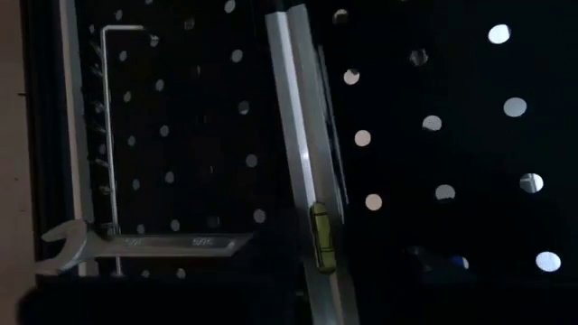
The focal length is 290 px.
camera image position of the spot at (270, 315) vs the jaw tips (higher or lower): lower
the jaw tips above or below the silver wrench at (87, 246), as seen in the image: above
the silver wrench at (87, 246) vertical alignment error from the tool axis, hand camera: down: 3.5 cm
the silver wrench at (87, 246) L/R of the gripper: left
